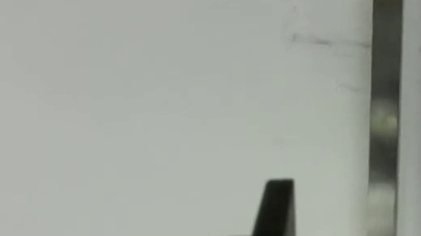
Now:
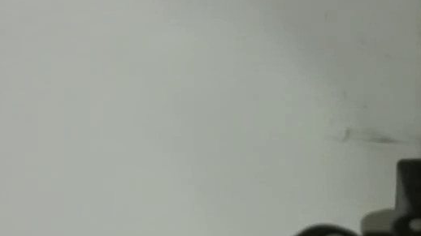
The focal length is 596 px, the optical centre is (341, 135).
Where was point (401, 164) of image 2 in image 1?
moved
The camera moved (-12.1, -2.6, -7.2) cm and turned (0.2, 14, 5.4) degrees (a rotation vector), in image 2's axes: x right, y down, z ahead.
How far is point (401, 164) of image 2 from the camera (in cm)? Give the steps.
Match in image 1: it moved, so can't triangulate
Estimated depth ≈ 16.3 cm
